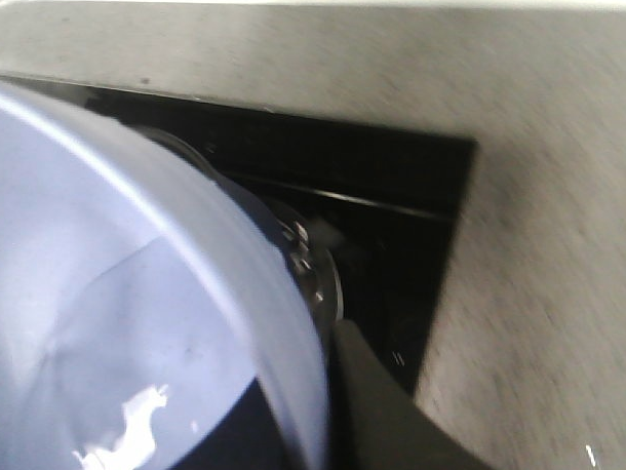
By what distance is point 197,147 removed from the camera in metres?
0.463

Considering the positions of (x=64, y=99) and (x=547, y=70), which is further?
(x=64, y=99)

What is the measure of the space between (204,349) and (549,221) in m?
0.265

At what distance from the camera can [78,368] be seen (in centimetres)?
15.2

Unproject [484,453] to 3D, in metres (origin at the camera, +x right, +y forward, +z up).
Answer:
(0.105, 0.310, -0.133)

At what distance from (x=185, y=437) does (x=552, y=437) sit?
242mm

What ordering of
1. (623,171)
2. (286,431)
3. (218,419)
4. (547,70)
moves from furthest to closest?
(547,70) > (623,171) > (218,419) > (286,431)

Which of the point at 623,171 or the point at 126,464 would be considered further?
the point at 623,171

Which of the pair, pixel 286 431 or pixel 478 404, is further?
pixel 478 404

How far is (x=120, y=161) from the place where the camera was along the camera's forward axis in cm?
9.9

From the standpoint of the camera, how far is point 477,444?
313 mm

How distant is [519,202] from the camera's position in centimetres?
33.8

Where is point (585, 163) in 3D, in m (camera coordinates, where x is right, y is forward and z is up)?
(0.178, 0.327, 0.047)

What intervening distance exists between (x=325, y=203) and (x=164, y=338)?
25.4cm

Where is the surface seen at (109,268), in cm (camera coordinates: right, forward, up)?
(-6.2, 15.4, -1.0)

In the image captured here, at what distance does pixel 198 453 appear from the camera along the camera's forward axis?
6.9cm

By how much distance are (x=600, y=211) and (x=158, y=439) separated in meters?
0.293

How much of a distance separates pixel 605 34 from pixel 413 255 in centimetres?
19.9

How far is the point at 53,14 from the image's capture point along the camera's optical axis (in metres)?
0.614

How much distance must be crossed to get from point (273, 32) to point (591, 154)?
291 mm

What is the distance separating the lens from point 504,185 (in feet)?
1.131

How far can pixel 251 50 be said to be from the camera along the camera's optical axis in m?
0.469

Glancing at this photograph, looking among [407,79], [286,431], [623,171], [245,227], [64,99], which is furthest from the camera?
[64,99]
